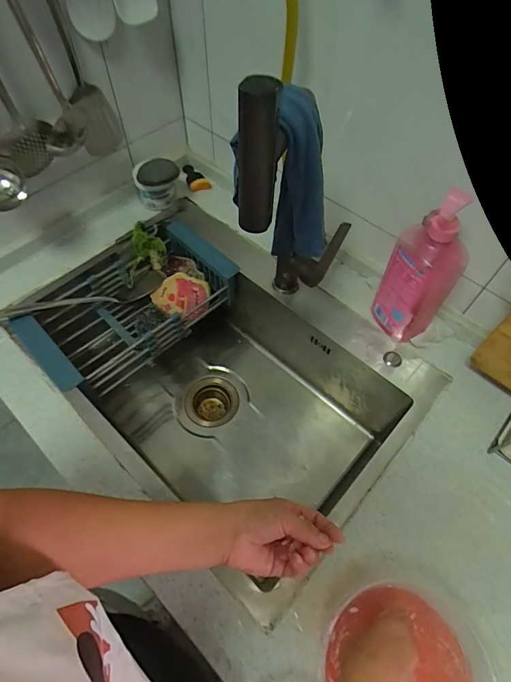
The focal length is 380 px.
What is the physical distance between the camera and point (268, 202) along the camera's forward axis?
365 mm

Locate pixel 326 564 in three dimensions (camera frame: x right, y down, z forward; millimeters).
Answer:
(88, 280, 481)

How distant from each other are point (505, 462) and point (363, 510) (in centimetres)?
22.2

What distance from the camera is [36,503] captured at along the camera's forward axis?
32.2 centimetres

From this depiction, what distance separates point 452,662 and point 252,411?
0.49m

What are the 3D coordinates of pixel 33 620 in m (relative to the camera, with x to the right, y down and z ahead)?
(-0.129, 0.162, 0.223)

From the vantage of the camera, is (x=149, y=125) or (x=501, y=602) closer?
(x=501, y=602)

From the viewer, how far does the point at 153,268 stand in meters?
0.81

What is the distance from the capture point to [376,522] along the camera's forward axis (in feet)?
1.66

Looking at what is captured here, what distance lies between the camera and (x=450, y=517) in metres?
0.50

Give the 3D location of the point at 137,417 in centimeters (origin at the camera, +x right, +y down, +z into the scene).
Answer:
(-26.6, 17.4, 86.9)

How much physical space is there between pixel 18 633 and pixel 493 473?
568 mm

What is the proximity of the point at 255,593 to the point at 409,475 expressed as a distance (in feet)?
0.84

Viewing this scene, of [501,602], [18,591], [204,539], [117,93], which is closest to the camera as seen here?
[18,591]

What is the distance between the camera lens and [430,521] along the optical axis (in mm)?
503

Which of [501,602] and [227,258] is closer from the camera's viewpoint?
[501,602]

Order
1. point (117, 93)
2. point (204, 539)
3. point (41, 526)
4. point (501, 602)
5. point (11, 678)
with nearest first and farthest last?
point (11, 678) → point (41, 526) → point (204, 539) → point (501, 602) → point (117, 93)

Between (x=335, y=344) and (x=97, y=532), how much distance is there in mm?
469

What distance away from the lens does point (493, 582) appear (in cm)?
46.1

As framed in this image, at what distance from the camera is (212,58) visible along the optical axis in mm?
712

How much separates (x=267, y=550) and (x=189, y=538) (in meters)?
0.09

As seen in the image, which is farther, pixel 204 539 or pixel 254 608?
pixel 254 608

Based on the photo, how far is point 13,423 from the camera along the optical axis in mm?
1337
